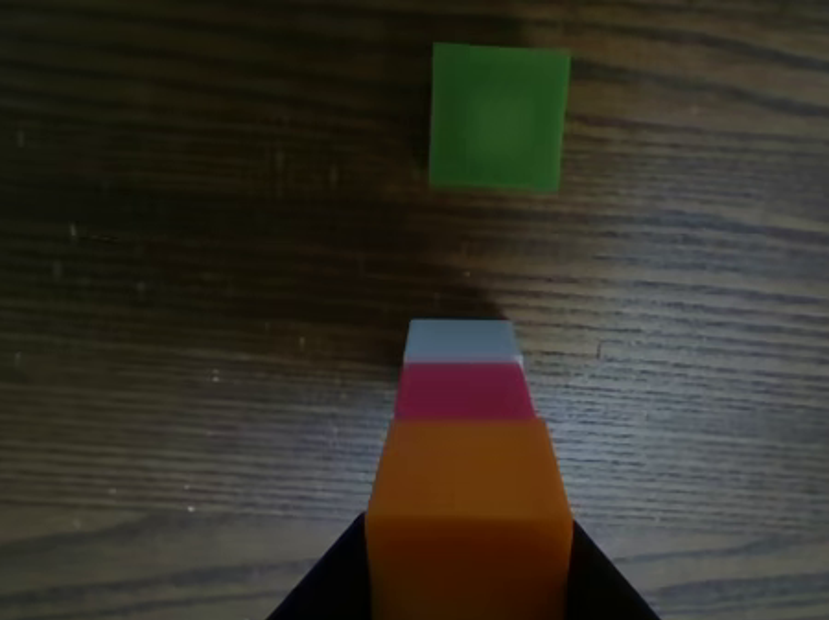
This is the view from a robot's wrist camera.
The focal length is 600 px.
In the real world, how wide is the green cube at pixel [498, 85]?
A: 52mm
B: 25mm
B
Estimate the distance between the camera and the green cube at pixel [498, 85].
A: 113mm
B: 245mm
A
